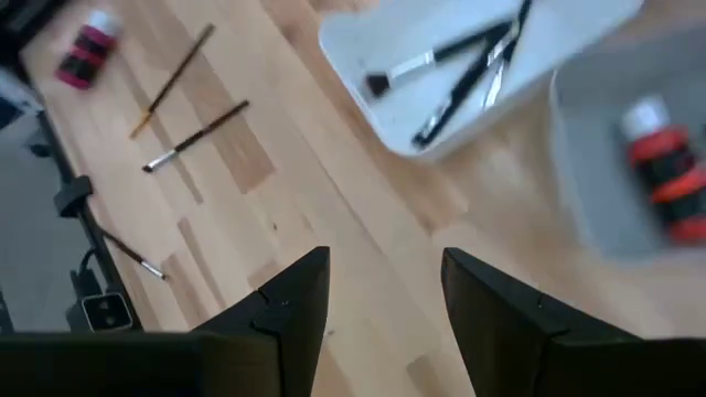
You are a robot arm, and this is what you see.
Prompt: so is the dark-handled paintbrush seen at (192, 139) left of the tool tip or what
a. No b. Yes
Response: b

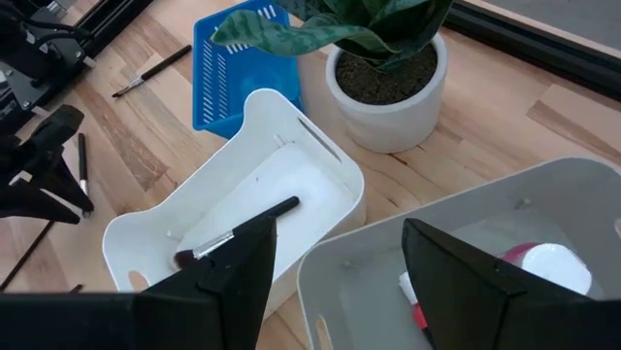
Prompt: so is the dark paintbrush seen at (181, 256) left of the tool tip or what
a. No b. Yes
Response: b

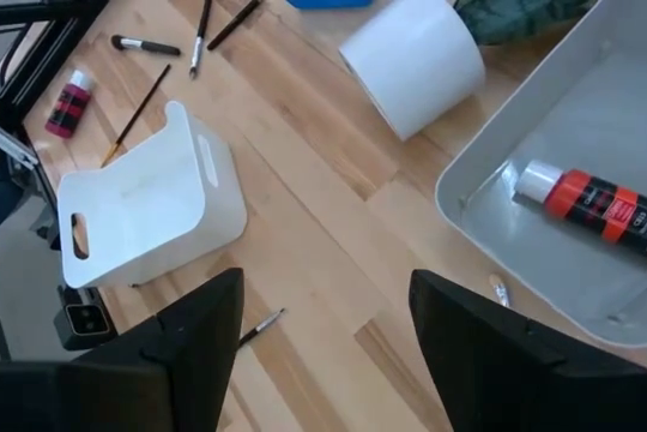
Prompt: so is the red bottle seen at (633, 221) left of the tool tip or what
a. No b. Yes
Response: a

